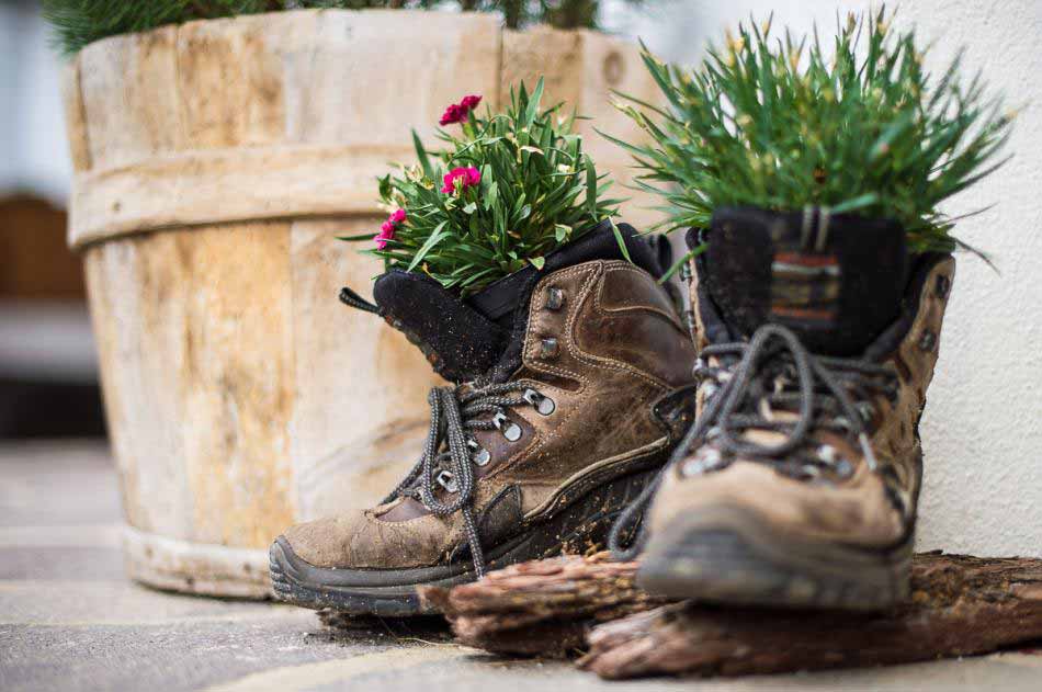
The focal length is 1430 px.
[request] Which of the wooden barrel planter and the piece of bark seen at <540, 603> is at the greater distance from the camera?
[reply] the wooden barrel planter
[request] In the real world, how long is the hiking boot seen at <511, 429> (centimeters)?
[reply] 29 centimetres
